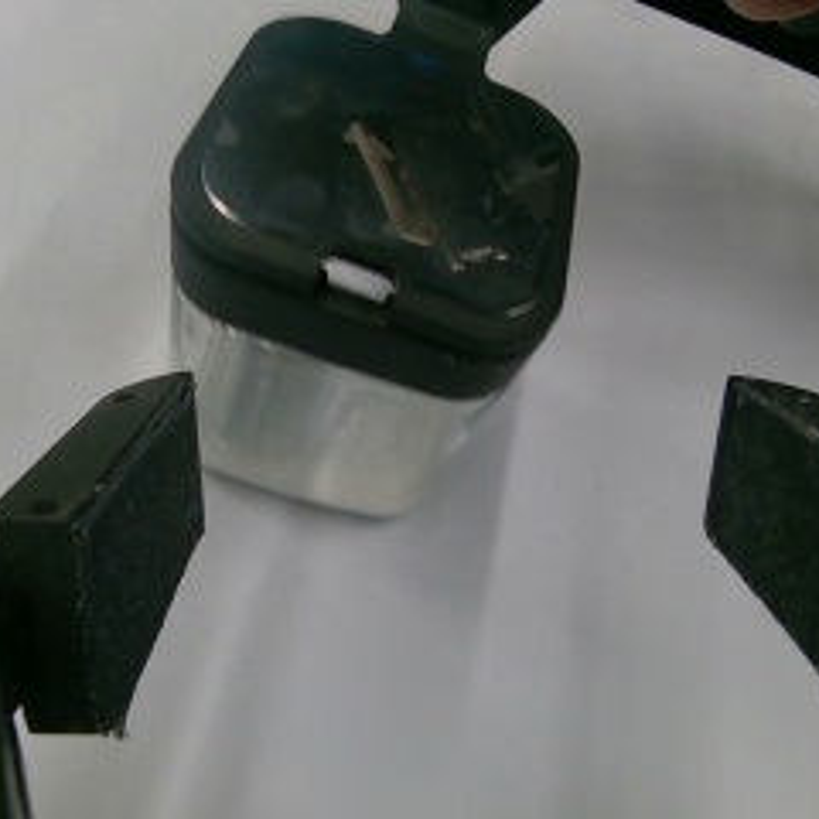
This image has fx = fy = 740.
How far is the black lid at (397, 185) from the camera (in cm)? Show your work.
Real size ≈ 7.3 cm
Edge pixels: (203, 121), (569, 243)
Size in the image = √((569 - 203)² + (243 - 121)²) = 386 px
Distance = focal length · real size / size in the image = 740 · 7.3 / 386 = 14.0 cm
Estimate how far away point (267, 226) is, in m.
0.127
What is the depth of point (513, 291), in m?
0.133
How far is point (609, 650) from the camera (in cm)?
19.7
